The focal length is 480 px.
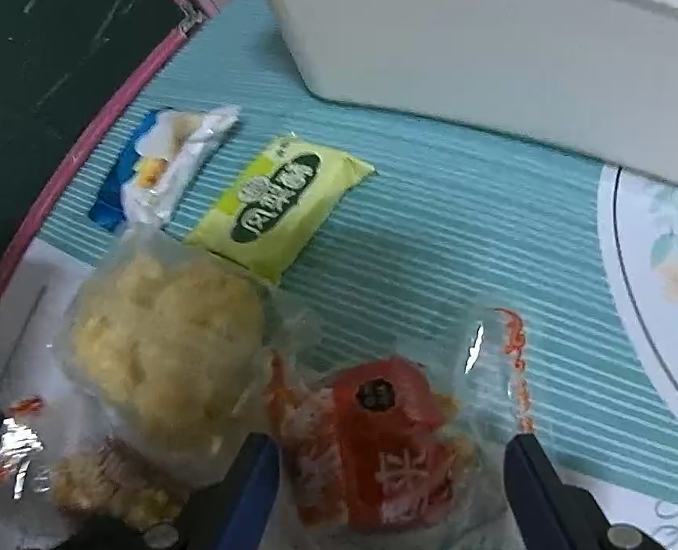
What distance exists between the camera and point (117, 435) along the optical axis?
0.132m

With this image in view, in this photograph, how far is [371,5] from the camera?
0.494 feet

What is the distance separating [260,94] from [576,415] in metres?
0.207

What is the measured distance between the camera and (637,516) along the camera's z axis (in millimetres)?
109

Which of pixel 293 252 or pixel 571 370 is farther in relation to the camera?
pixel 293 252

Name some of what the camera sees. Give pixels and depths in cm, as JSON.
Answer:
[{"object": "flat yellow-green packet", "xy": [277, 207], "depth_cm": 16.9}, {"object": "red crinkly packet", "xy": [382, 453], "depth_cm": 10.6}, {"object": "blue-and-white wrapper", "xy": [172, 156], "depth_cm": 19.3}, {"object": "white bin", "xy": [546, 47], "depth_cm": 13.5}]

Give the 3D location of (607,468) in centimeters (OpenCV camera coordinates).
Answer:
(8.0, 5.8, 11.8)

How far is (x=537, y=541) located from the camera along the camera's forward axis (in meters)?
0.079

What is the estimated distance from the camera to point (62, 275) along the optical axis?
8.13 inches

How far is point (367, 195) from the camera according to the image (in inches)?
7.29

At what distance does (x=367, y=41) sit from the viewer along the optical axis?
0.168 m

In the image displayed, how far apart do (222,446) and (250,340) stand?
0.033 m

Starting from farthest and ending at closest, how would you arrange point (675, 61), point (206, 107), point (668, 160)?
1. point (206, 107)
2. point (668, 160)
3. point (675, 61)

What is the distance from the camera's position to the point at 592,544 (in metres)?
0.065

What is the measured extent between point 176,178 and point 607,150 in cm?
17.7

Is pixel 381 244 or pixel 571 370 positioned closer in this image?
pixel 571 370

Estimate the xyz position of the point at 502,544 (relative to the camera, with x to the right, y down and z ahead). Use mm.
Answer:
(46, 78, 116)

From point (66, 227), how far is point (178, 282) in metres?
0.124
